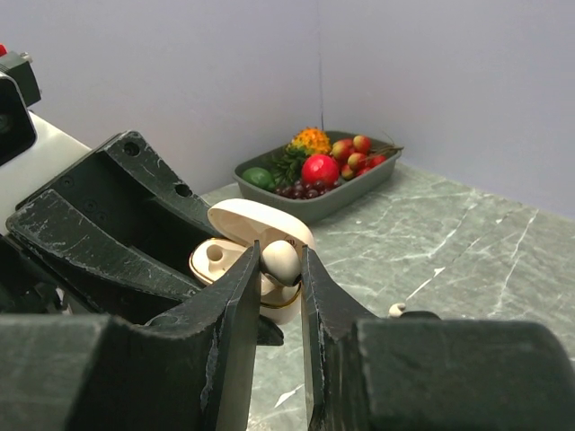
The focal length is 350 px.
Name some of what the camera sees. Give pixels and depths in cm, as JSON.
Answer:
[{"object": "cream earbud", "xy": [280, 259], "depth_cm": 13.2}]

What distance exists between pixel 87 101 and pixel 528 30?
75.8 centimetres

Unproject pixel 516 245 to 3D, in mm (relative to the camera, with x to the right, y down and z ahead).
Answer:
(366, 53, 576)

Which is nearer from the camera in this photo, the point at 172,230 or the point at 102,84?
the point at 172,230

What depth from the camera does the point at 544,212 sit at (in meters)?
0.65

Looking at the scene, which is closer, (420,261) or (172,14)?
(420,261)

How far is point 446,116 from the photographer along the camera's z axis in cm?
73.2

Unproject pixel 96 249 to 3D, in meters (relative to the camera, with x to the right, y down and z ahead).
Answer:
(-0.086, 0.015, 0.153)

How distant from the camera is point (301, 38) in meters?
0.87

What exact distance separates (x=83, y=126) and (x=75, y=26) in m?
0.16

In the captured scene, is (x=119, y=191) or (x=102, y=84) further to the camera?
(x=102, y=84)

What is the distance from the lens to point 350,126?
0.95m

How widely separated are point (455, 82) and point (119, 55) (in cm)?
63.7

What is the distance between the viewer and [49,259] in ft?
0.49

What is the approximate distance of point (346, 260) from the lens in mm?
573

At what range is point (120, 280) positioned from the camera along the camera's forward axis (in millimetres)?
151

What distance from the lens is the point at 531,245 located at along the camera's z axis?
1.882 feet

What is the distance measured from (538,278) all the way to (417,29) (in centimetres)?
51.5
